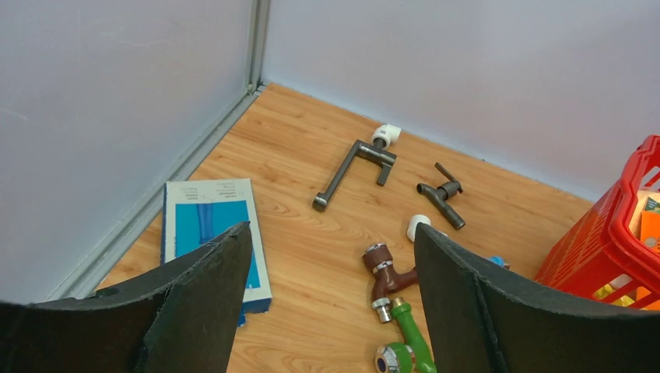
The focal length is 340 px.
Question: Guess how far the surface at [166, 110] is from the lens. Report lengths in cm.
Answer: 48.6 cm

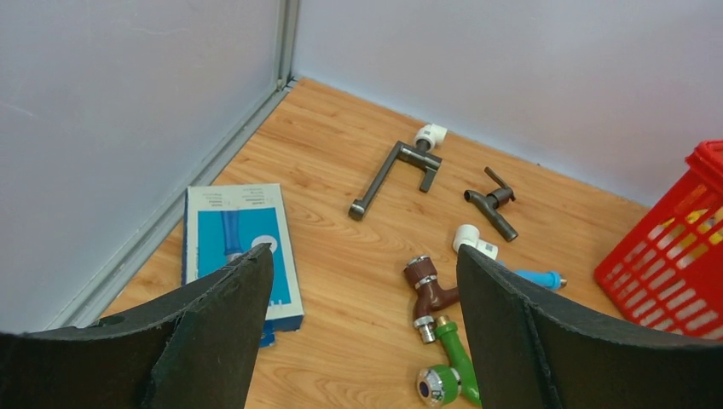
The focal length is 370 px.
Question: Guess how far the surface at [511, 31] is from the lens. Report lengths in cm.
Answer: 62.0 cm

